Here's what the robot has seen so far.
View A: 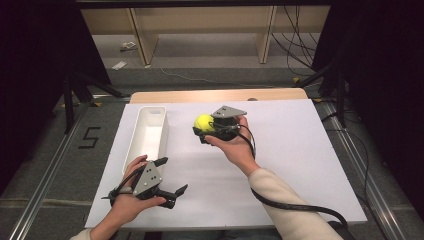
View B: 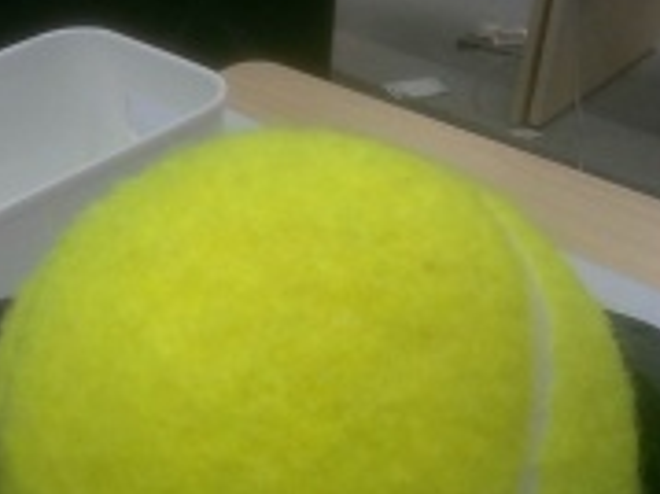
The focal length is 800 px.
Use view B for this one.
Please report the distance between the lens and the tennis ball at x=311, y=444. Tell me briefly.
6.1 cm, roughly.
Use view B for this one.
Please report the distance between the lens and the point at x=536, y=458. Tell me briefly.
It's about 6.8 cm away.
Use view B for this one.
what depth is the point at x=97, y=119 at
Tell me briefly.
33.3 cm, roughly.
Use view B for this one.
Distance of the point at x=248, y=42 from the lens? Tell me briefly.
Maybe 153.0 cm.
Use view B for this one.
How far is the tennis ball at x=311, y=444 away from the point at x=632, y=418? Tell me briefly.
My estimate is 3.5 cm.
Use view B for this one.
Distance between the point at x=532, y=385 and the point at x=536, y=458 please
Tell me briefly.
It's about 0.6 cm.
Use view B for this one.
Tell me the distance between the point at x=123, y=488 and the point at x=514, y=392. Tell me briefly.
Around 3.3 cm.
